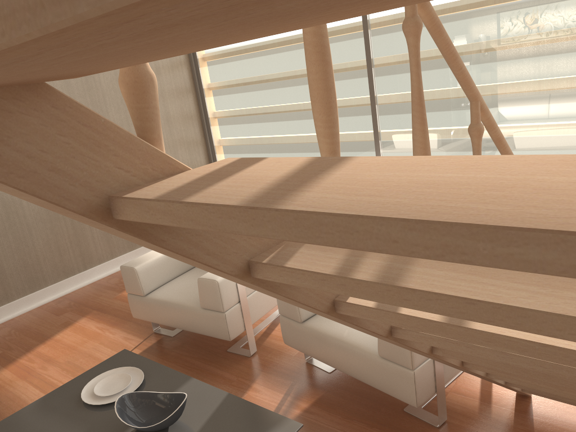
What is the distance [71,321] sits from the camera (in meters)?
3.95

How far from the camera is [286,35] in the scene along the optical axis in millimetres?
4604

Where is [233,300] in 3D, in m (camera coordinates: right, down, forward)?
(-0.32, 0.49, 2.90)

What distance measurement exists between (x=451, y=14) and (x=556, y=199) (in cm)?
371

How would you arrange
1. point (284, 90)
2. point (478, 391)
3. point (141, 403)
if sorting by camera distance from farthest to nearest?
point (284, 90) → point (478, 391) → point (141, 403)

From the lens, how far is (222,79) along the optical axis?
17.3 feet

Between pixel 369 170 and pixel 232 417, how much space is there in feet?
5.95

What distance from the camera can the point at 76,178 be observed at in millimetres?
578

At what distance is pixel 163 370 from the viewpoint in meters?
2.50

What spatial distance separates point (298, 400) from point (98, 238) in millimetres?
2980

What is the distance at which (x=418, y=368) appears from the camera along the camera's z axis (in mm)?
2089

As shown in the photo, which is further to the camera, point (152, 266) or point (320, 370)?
point (152, 266)

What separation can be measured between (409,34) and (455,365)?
3.28ft

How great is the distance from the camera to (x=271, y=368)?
2907mm

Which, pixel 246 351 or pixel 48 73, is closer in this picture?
pixel 48 73

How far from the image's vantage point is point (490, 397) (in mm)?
2397

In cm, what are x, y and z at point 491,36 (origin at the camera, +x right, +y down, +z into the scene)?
(143, -125, 349)

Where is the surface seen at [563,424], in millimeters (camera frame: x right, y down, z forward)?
(1193, 905, 2161)

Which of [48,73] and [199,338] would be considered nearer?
[48,73]

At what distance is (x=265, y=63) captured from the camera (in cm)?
485

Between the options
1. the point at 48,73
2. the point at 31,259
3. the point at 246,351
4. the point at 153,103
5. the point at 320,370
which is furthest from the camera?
the point at 31,259

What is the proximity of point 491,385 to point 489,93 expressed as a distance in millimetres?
2122

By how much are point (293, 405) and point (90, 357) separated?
1.56 metres
